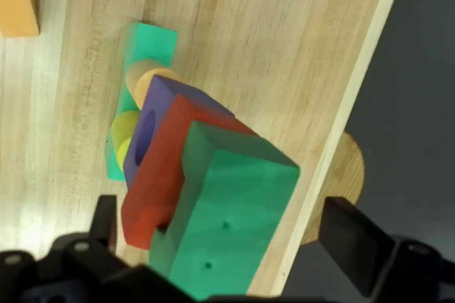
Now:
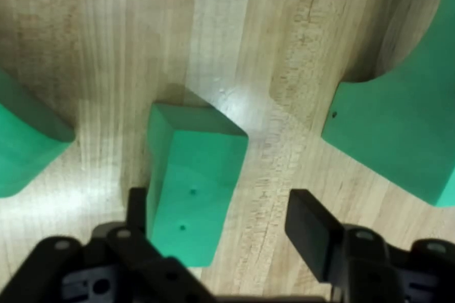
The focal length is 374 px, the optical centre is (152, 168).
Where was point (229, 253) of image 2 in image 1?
[58, 210]
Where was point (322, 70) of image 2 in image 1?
[100, 119]
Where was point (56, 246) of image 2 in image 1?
on the gripper
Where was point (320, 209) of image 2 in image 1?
on the gripper
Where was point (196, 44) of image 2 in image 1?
[33, 99]
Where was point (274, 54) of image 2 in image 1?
[73, 108]
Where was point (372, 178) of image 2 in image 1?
hidden
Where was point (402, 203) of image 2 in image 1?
hidden
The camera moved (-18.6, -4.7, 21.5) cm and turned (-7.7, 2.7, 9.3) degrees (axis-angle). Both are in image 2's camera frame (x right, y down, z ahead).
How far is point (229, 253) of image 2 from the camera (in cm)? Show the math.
In image 1: (58, 210)
Lens distortion: small
Corrected for the turn = (58, 210) rotated by (7.7, -2.7, -9.3) degrees = (44, 176)
Disparity in x = 44 - 229 = -185 px
Pixels from centre = 44 - 152 = -108 px
Depth = (focal length * move right - pixels from centre * move ahead) / disparity = (374 * (-18.6) - (-108) * 21.5) / (-185) = (-6956.4 - (-2322)) / (-185) = -4634.4 / (-185) = 25.1 cm
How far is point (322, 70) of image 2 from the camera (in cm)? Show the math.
In image 1: (100, 119)
Lens distortion: small
Corrected for the turn = (100, 119) rotated by (7.7, -2.7, -9.3) degrees = (69, 77)
Disparity in x = 69 - 322 = -253 px
Pixels from centre = 69 - 152 = -83 px
Depth = (focal length * move right - pixels from centre * move ahead) / disparity = (374 * (-18.6) - (-83) * 21.5) / (-253) = (-6956.4 - (-1784.5)) / (-253) = -5171.9 / (-253) = 20.4 cm
